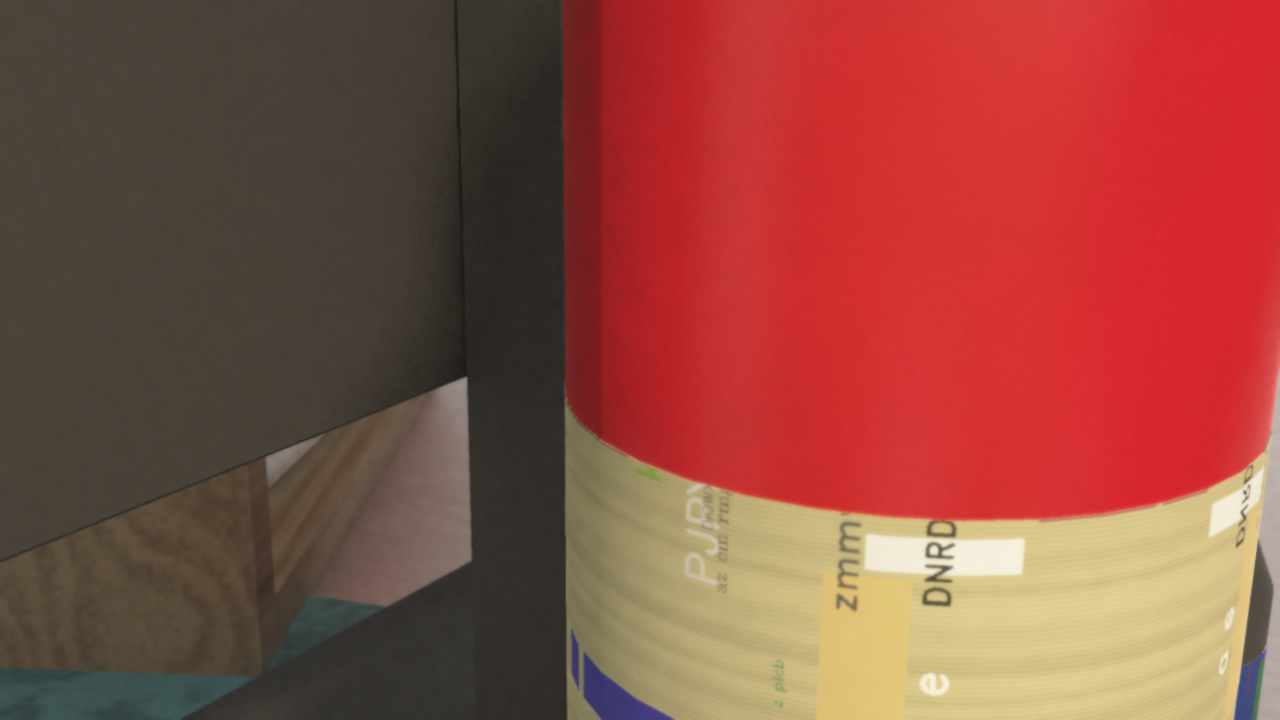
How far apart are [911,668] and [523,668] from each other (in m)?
0.193

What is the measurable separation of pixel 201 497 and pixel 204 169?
0.602ft

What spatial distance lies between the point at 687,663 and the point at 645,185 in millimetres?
54

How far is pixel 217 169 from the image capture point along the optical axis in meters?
0.275

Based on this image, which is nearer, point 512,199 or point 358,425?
point 512,199

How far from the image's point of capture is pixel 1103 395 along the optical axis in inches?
6.43

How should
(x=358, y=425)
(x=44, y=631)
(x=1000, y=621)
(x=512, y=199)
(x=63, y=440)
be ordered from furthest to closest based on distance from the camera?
(x=358, y=425), (x=44, y=631), (x=512, y=199), (x=63, y=440), (x=1000, y=621)

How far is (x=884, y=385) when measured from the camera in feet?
0.532

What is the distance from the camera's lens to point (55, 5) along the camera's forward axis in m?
0.243

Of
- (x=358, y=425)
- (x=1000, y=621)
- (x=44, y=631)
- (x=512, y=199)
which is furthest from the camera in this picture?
(x=358, y=425)

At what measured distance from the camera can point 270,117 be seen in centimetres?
28.3

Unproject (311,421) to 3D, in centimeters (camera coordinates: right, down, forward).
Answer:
(-6.2, 1.2, 30.5)

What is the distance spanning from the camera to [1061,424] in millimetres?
163

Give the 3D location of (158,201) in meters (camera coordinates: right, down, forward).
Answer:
(-0.079, -0.026, 0.265)

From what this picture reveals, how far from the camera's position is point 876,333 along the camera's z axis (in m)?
0.161

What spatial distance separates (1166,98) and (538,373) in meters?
0.190

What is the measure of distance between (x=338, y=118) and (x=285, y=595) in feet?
0.709

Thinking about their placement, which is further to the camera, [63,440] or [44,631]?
[44,631]

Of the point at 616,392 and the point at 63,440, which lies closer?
the point at 616,392

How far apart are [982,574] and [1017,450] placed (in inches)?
0.55

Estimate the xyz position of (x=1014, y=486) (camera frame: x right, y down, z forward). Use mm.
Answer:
(38, 13, 164)

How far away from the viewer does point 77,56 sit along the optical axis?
24.7 cm

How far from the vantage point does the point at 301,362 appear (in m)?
0.300
